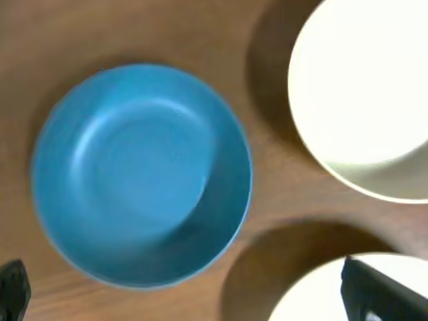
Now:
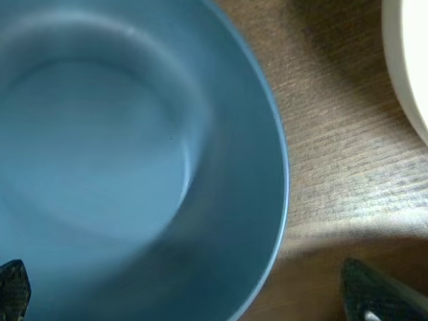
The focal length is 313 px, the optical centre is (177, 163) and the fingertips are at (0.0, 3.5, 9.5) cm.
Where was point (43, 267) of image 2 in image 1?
[120, 238]
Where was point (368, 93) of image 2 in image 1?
[280, 130]
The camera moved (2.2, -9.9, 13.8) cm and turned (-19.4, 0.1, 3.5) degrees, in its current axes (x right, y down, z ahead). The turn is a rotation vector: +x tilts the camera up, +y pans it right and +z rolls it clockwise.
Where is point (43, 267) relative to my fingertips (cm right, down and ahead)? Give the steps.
In image 1: (120, 238)
Lens distortion: small
Corrected for the turn = (120, 238) rotated by (19.4, -0.1, -3.5) degrees = (122, 134)
Parallax in y = 134 - 267 = -133 px
Pixels from centre = 134 - 163 = -29 px
Depth = (focal length * move down - pixels from centre * move ahead) / parallax = (313 * (-9.9) - (-29) * 13.8) / (-133) = (-3098.7 - (-400.2)) / (-133) = -2698.5 / (-133) = 20.3 cm
Right of the camera = (x - centre x) * depth / focal length = (43 - 177) * 20.3 / 313 = -8.7 cm
Down from the camera = (y - centre y) * depth / focal length = (267 - 163) * 20.3 / 313 = 6.7 cm
Offset = (right, down, depth) - fingertips = (-8.7, 6.7, 20.3) - (0.0, 3.5, 9.5) = (-8.7, 3.2, 10.8) cm
Would the fingertips close on that exact spot? no
